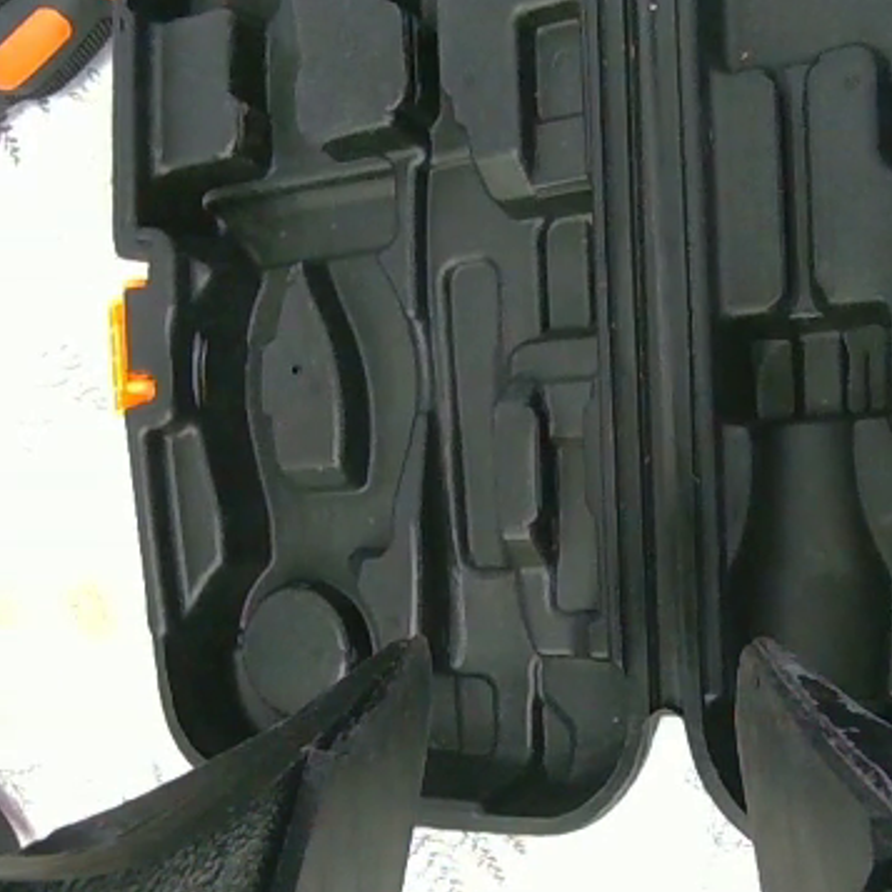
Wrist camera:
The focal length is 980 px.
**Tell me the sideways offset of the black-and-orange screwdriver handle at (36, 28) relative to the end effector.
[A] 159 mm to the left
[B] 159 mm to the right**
[A]

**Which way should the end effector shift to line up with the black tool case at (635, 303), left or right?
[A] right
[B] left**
[A]

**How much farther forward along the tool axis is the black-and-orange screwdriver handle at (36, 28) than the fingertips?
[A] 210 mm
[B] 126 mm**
[A]

